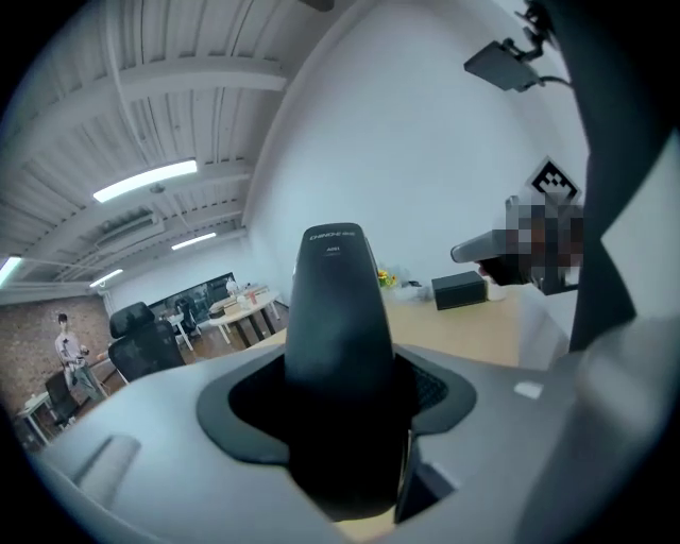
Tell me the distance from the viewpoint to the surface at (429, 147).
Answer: ~60.2 centimeters.
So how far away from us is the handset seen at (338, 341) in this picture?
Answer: ~8.9 centimeters.
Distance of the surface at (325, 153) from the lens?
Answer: ~111.3 centimeters.
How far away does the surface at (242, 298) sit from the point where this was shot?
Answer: ~197.2 centimeters.
